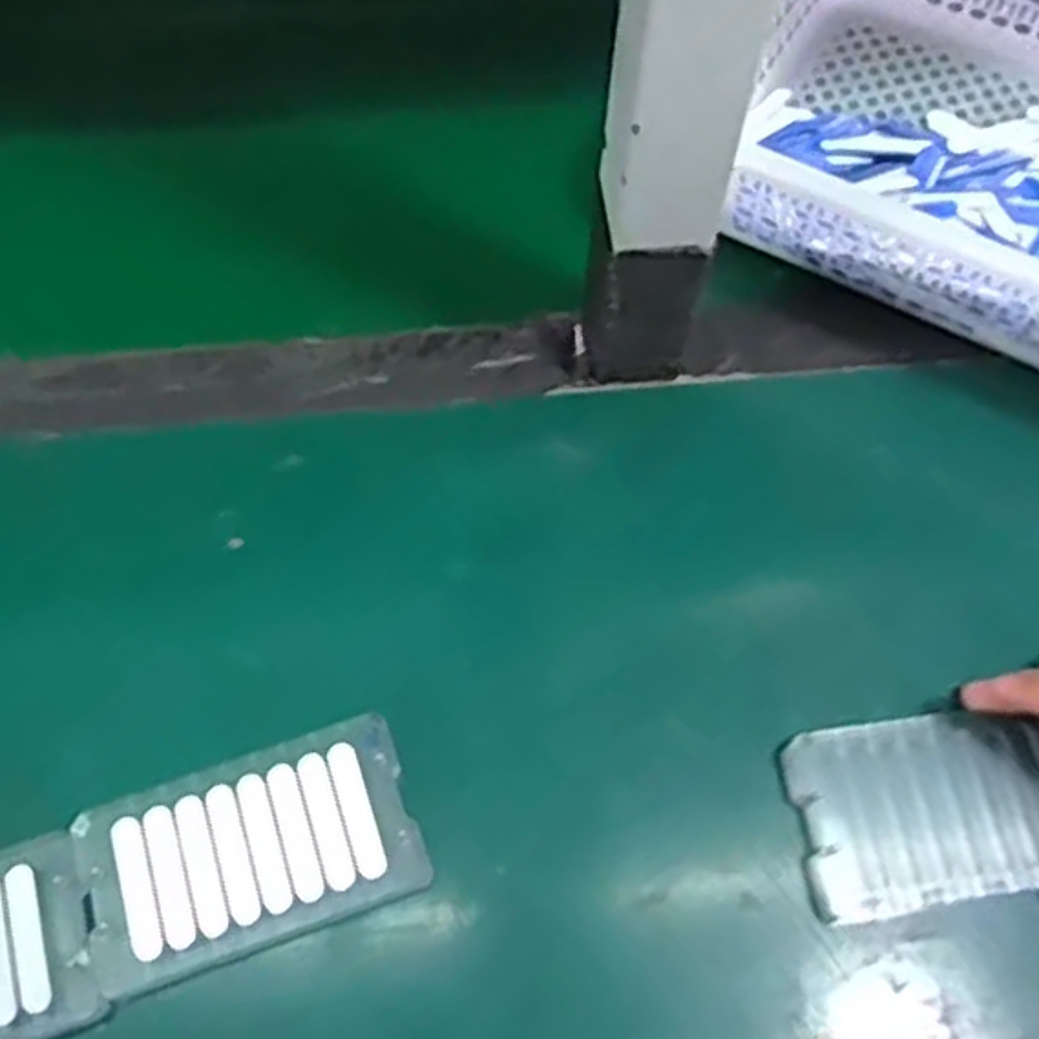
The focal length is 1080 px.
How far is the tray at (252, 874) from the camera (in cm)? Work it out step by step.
Endpoints: (88, 947), (420, 831)
Actual span ≈ 13.1 cm
Apparent span = √((420 − 88)² + (947 − 831)²) = 352 px
Depth = focal length × actual span ÷ apparent span = 1080 × 13.1 ÷ 352 = 40.2 cm
